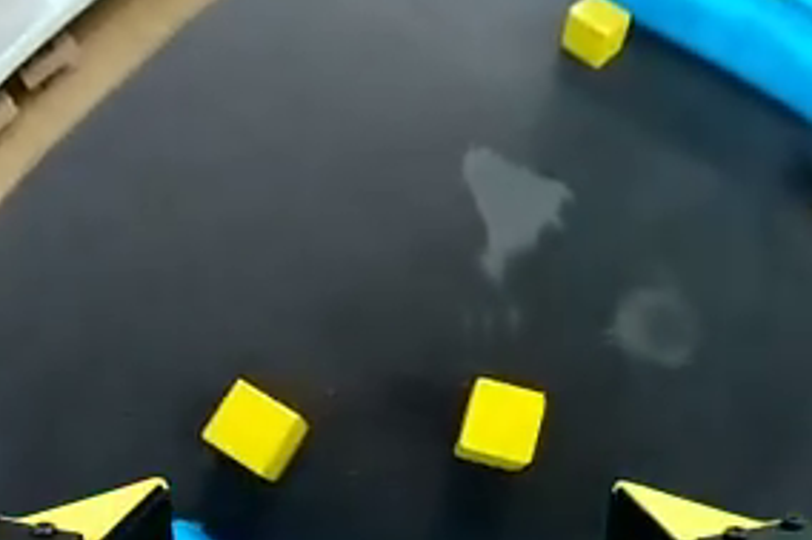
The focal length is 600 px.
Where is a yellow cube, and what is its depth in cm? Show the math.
Location: (504, 418)
Edge pixels: (491, 464), (512, 386)
Size in pixels = √((512 − 491)² + (464 − 386)²) = 81 px
Actual size ≈ 3.3 cm
Distance from the camera = focal length × actual size ÷ size in pixels = 600 × 3.3 ÷ 81 = 24.4 cm
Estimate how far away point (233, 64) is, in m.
0.355
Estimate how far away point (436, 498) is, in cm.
24.8
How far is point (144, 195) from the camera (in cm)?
31.5
